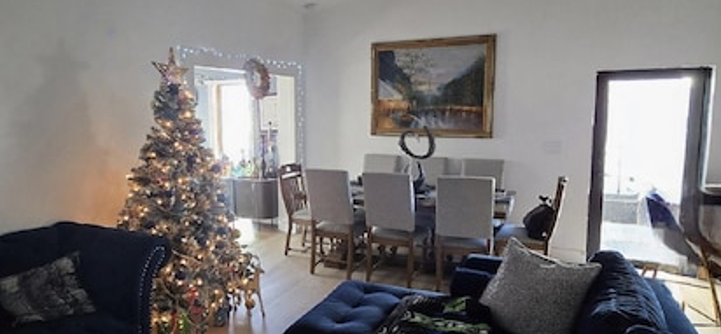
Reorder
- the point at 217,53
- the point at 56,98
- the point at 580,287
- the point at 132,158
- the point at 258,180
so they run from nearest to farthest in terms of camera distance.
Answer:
the point at 580,287, the point at 56,98, the point at 132,158, the point at 217,53, the point at 258,180

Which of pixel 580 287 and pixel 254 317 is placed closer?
pixel 580 287

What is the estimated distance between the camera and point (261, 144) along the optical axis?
632cm

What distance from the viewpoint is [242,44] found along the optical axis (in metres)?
4.75

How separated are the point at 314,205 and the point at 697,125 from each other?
3606 mm

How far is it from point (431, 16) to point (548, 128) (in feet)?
5.74

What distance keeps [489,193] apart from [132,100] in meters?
2.91

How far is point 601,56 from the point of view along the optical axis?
475 centimetres

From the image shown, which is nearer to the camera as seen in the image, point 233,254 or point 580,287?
point 580,287

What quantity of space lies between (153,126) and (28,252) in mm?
1275

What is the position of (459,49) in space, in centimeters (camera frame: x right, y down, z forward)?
(106, -129, 520)

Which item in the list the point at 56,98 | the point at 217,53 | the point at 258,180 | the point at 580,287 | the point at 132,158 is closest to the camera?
the point at 580,287

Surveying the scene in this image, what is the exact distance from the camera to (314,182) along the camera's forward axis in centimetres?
411

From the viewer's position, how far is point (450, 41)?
520cm

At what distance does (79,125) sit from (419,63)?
140 inches

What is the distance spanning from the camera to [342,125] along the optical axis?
228 inches

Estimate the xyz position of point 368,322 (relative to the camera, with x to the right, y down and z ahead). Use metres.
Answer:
(0.03, 0.76, 2.29)

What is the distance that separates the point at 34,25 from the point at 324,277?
3.03 metres

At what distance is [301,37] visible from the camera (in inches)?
228

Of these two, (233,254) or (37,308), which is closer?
(37,308)

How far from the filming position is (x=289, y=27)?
219 inches

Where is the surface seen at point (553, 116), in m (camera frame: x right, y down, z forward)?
(1.96, -0.52, 4.96)

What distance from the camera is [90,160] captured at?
326 centimetres
